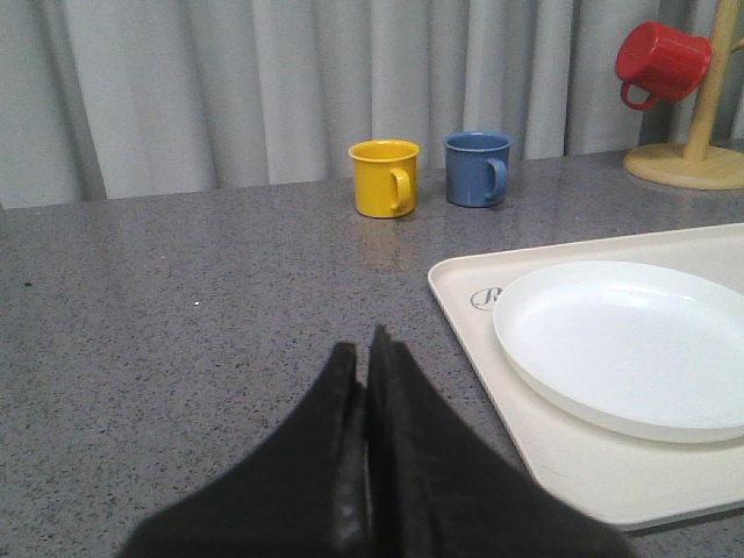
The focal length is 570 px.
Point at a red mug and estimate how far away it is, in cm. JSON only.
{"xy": [663, 61], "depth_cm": 61.7}
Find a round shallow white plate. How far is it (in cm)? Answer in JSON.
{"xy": [631, 345], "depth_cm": 38.8}
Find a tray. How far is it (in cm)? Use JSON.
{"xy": [634, 483], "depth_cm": 29.0}
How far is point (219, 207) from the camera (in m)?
0.667
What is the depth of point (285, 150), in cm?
71.5
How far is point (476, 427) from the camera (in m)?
0.330
